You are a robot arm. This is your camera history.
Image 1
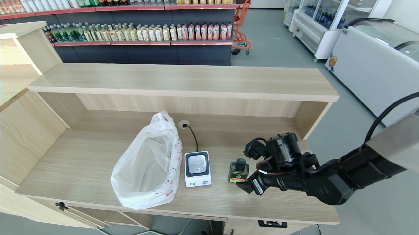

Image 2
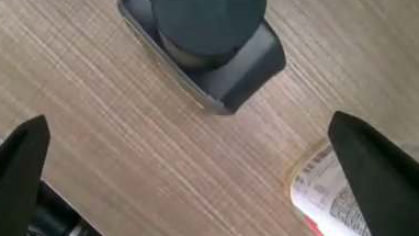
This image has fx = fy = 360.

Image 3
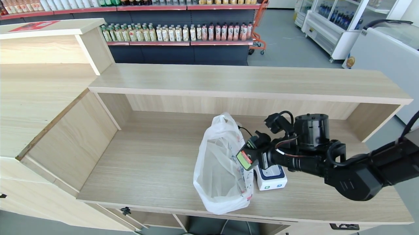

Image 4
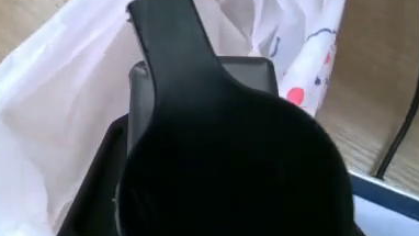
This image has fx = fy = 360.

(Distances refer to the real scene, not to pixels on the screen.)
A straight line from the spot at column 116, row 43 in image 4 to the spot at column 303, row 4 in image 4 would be 150 mm long.
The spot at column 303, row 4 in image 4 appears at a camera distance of 295 mm.
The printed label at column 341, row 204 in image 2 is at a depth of 167 mm.
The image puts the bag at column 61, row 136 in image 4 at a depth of 289 mm.
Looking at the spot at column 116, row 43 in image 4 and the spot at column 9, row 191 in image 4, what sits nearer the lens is the spot at column 9, row 191 in image 4.
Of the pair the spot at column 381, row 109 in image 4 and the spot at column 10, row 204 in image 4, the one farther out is the spot at column 381, row 109 in image 4.
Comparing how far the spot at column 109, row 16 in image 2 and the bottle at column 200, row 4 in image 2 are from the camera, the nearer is the bottle at column 200, row 4 in image 2.
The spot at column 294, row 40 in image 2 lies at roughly 219 mm from the camera.
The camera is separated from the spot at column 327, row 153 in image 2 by 211 mm.
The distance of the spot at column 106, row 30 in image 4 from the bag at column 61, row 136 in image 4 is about 96 mm.
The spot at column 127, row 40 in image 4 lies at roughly 302 mm from the camera.
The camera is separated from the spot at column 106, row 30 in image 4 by 273 mm.
